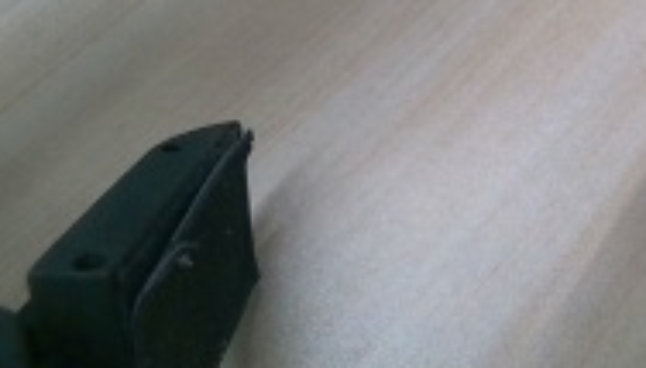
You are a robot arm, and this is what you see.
| the surface at column 633, row 77 depth | 0.11 m |
| Distance (the surface at column 644, row 146, the surface at column 551, row 214) | 0.02 m |
| the surface at column 644, row 146 distance from lens | 0.11 m |
| distance camera to the surface at column 197, row 108 | 0.12 m |
| 3D dist the surface at column 170, row 94 to the surface at column 307, row 307 | 0.04 m |
